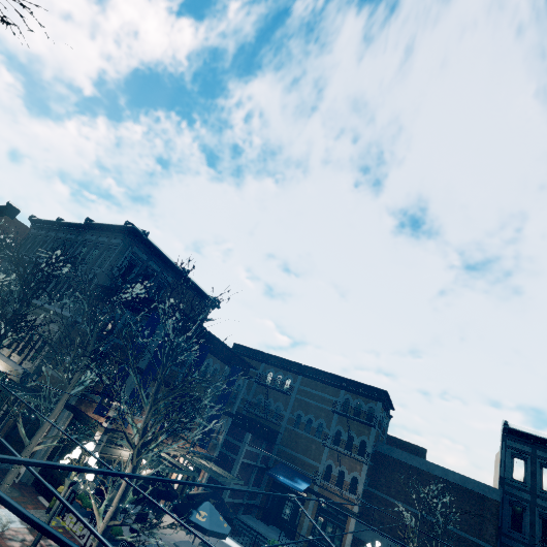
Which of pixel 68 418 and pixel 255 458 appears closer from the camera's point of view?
pixel 68 418

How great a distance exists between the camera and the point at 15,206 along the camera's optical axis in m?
33.5

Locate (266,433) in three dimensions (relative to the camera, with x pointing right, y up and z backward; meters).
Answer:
(-0.59, -12.74, -27.23)

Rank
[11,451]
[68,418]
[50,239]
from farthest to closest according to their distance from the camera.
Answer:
1. [50,239]
2. [68,418]
3. [11,451]

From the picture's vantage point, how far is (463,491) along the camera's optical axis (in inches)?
974

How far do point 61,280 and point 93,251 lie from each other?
9.58ft

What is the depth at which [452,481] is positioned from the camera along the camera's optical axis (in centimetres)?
2502

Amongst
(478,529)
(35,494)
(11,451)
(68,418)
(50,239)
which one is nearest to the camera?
(11,451)

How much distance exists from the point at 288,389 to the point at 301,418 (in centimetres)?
271

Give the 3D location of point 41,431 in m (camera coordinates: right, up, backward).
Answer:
(-8.89, -6.05, -12.81)

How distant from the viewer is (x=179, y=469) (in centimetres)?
1625

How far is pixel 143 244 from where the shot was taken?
77.3 ft

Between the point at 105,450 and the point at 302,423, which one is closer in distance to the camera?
the point at 105,450

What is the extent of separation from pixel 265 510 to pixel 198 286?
59.2ft

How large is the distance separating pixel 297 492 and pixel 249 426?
260 inches

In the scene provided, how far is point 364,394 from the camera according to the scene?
91.9 ft

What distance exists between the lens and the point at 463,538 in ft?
77.3

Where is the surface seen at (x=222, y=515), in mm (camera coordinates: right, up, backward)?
(-2536, -11791, -16891)

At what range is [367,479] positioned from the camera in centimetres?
2679

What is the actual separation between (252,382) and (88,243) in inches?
751

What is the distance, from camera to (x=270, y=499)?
26.9 m

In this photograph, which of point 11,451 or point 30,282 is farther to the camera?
point 30,282

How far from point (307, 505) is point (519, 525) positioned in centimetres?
1408
